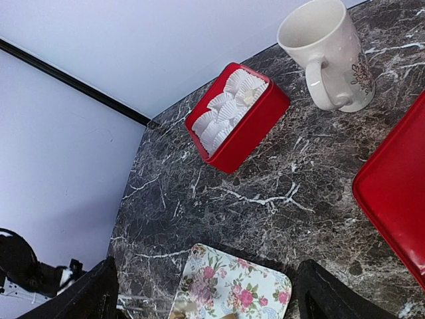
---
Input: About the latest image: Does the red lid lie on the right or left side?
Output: right
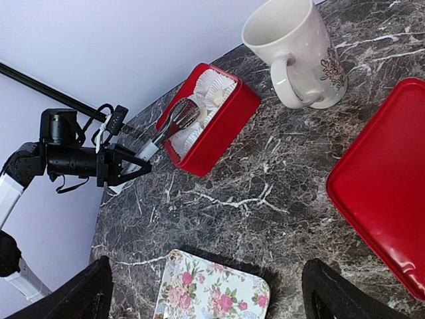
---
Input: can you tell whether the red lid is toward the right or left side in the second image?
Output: right
